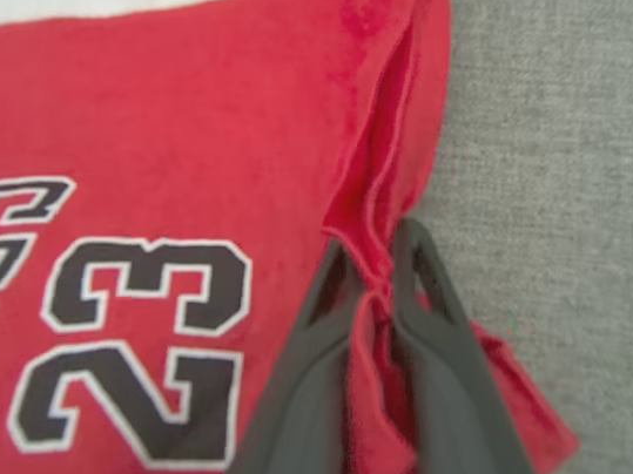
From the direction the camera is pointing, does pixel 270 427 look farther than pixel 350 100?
No

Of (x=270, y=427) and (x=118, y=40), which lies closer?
(x=270, y=427)

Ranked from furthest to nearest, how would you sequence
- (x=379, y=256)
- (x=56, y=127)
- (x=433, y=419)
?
(x=56, y=127), (x=379, y=256), (x=433, y=419)

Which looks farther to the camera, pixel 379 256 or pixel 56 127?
pixel 56 127

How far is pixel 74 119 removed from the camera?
11.3 centimetres

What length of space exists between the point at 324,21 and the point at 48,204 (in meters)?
0.061

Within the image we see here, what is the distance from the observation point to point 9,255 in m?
0.101

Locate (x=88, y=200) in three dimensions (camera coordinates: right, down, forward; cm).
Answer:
(-4.0, -0.7, 10.4)

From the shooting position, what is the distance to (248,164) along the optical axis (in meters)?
0.105

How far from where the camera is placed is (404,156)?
0.096 meters

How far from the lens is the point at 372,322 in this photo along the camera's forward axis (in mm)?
81

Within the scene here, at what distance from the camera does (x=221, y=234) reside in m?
0.100

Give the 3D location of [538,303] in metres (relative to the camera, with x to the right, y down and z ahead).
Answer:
(0.038, 0.011, 0.098)

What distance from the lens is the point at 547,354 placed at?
0.096 metres

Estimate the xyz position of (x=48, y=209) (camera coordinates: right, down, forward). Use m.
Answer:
(-0.047, -0.005, 0.104)

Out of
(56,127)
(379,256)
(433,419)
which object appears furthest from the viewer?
(56,127)

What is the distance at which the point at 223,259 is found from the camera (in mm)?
98

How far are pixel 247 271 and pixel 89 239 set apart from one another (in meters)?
0.028

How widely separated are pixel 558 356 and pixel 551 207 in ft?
0.085

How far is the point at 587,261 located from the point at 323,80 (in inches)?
2.26

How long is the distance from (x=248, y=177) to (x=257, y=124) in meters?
0.011

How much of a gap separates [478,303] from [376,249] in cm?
2.4

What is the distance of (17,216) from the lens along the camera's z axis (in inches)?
4.09
